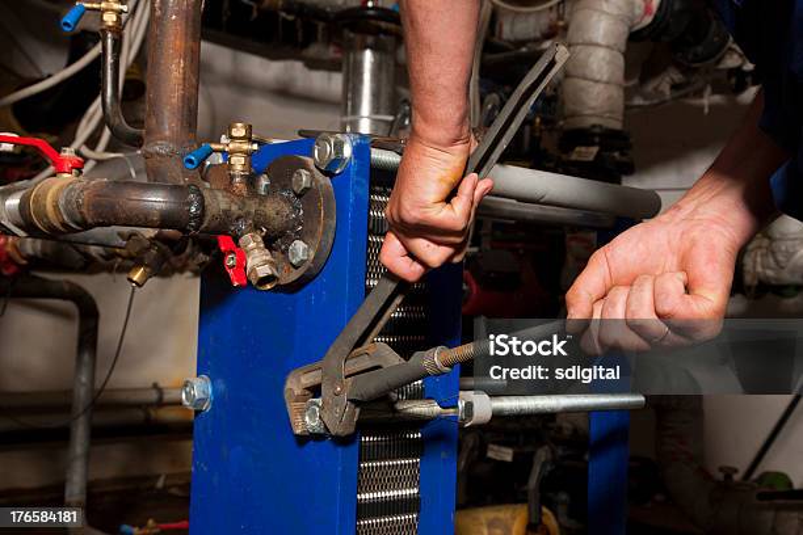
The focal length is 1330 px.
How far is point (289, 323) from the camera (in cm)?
145.3
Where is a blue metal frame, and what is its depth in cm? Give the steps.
Location: (257, 374)
Edge pixels: (249, 531), (308, 142)
Size in pixels = √((308 - 249)² + (531 - 142)²) = 393 px
Physical size ≈ 43.8 cm
Distance = focal length × physical size / size in pixels = 1330 × 43.8 / 393 = 148.2 cm
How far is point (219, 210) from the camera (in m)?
1.403
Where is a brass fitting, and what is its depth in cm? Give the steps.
Location: (238, 152)
Edge pixels: (236, 122), (239, 192)
Size in pixels = √((239 - 236)² + (192 - 122)²) = 70 px
Physical size ≈ 7.6 cm
Distance = focal length × physical size / size in pixels = 1330 × 7.6 / 70 = 144.4 cm
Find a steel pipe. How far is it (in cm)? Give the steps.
Location: (144, 207)
Edge pixels: (5, 202), (299, 215)
Size in pixels = √((299 - 5)² + (215 - 202)²) = 294 px
Physical size ≈ 31.0 cm
Distance = focal length × physical size / size in pixels = 1330 × 31.0 / 294 = 140.2 cm
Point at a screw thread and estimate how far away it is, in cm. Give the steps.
Location: (462, 353)
Edge pixels: (438, 359), (487, 344)
Size in pixels = √((487 - 438)² + (359 - 344)²) = 51 px
Physical size ≈ 4.9 cm
Distance = focal length × physical size / size in pixels = 1330 × 4.9 / 51 = 127.8 cm
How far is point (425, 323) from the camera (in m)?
1.534
